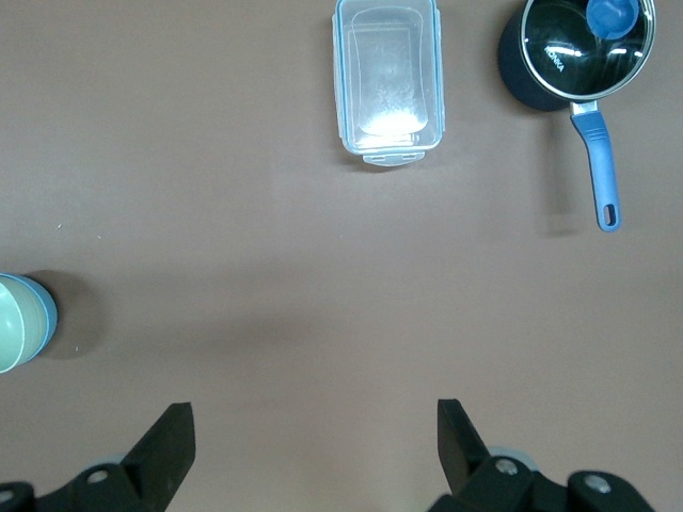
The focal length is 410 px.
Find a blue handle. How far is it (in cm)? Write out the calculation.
Position in the image: (589, 123)
Edges: (586, 112), (616, 229)
Size in the image = sqrt((616 - 586)^2 + (229 - 112)^2) = 121 px
True size ≈ 15.6 cm
Depth = focal length * true size / size in the image = 410 * 15.6 / 121 = 52.9 cm
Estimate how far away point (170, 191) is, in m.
0.602
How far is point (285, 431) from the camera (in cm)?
64.9
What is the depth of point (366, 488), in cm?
66.6
